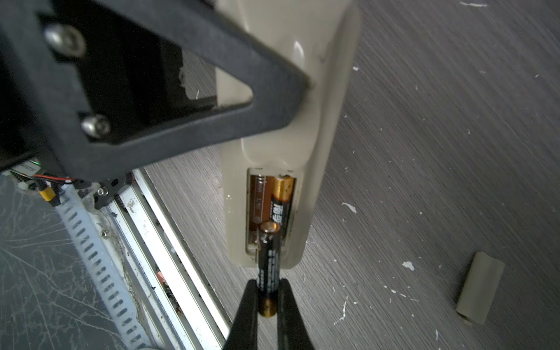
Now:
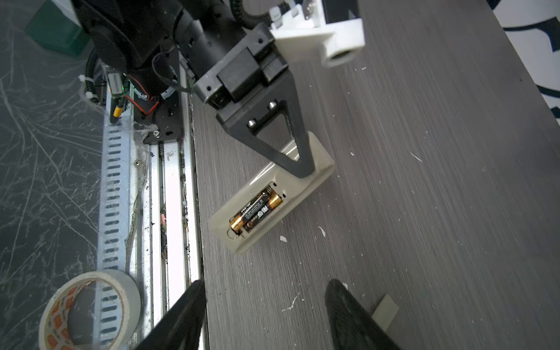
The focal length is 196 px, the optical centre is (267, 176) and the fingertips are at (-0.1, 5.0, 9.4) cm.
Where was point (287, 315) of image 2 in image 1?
[341, 327]
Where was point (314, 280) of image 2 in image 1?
[362, 273]
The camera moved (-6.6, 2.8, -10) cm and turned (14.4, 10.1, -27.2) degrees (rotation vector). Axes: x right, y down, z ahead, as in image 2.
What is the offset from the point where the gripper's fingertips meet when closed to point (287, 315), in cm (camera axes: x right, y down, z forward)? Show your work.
In image 1: (341, 327)
Lens distortion: small
With the camera's turn undone = (341, 327) rotated by (-14.4, -10.1, 27.2) degrees = (211, 437)
Shift in y = 437 - 315 = 122 px
Pixels from centre = 437 - 176 = 261 px
Depth = (focal length × move down - pixels from centre × move ahead) / shift = (196 × 2.8 - 261 × (-10)) / 122 = (548.8 - (-2610)) / 122 = 3158.8 / 122 = 25.9 cm
Right of the camera ≈ 2.6 cm
Down from the camera ≈ 17.2 cm
From the fingertips = (right, down, depth) - fingertips = (2.6, 17.2, 25.9) - (-0.1, 5.0, 9.4) = (2.7, 12.2, 16.5) cm
If I closed now, would that point be between the fingertips? no
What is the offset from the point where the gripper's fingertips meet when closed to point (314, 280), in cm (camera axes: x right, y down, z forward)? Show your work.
In image 1: (362, 273)
Lens distortion: small
With the camera's turn undone = (362, 273) rotated by (-14.4, -10.1, 27.2) degrees = (264, 368)
Shift in y = 368 - 280 = 88 px
Pixels from centre = 368 - 176 = 192 px
Depth = (focal length × move down - pixels from centre × move ahead) / shift = (196 × 2.8 - 192 × (-10)) / 88 = (548.8 - (-1920)) / 88 = 2468.8 / 88 = 28.1 cm
Right of the camera ≈ 6.8 cm
Down from the camera ≈ 13.9 cm
From the fingertips = (right, down, depth) - fingertips = (6.8, 13.9, 28.1) - (-0.1, 5.0, 9.4) = (6.9, 8.9, 18.7) cm
If I closed now, would that point be between the fingertips? no
